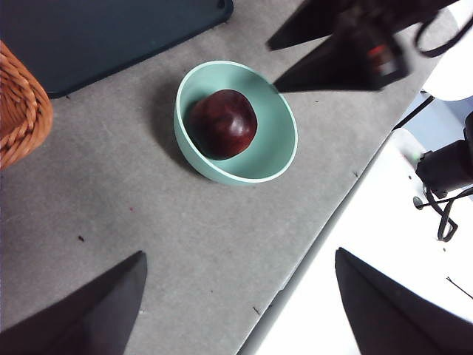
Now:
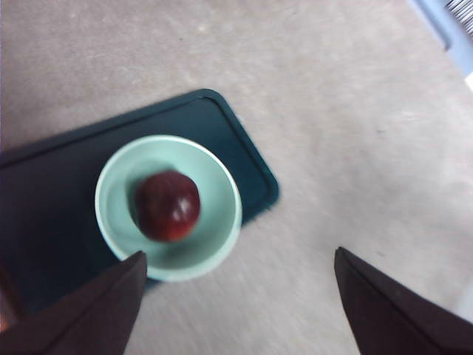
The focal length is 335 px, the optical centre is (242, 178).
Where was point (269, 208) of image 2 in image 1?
[225, 22]
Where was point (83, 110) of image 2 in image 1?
out of view
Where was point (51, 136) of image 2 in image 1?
out of view
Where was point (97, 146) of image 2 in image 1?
out of view
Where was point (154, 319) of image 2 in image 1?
[132, 95]
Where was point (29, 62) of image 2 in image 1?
out of view
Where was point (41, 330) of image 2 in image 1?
on the gripper
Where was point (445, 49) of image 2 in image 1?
out of view
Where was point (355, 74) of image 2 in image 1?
out of view
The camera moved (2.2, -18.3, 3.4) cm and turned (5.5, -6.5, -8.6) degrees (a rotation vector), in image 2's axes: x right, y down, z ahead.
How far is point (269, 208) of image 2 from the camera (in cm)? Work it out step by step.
In image 1: (225, 22)
Lens distortion: small
With the camera's turn undone = (225, 22) rotated by (-5.5, 6.5, 8.6) degrees = (283, 61)
Shift in y = 61 - 208 = -147 px
Pixels from centre = 61 - 178 = -117 px
Depth = (focal length * move down - pixels from centre * move ahead) / shift = (335 * (-18.3) - (-117) * 3.4) / (-147) = (-6130.5 - (-397.8)) / (-147) = -5732.7 / (-147) = 39.0 cm
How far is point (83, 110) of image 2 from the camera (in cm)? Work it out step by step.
In image 1: out of view, so can't triangulate
Depth: about 33.9 cm
